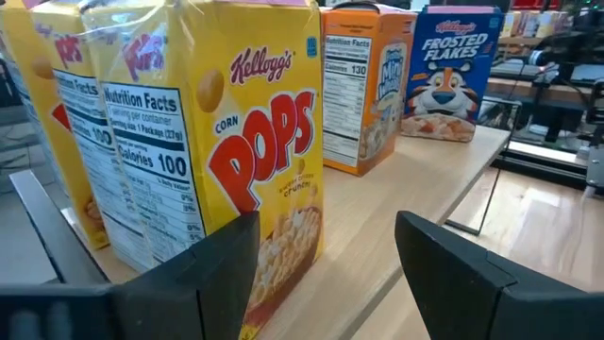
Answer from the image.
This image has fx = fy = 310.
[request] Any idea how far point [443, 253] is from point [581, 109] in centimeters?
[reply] About 164.9 cm apart.
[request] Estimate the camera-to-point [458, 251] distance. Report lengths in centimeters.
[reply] Depth: 7.3 cm.
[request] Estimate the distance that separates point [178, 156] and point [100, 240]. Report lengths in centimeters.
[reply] 12.0 cm or so.
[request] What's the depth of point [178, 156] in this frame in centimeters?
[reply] Roughly 8.5 cm from the viewpoint.
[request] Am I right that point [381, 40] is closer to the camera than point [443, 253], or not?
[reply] no
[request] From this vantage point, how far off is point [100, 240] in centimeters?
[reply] Point [100, 240] sits about 16.6 cm away.
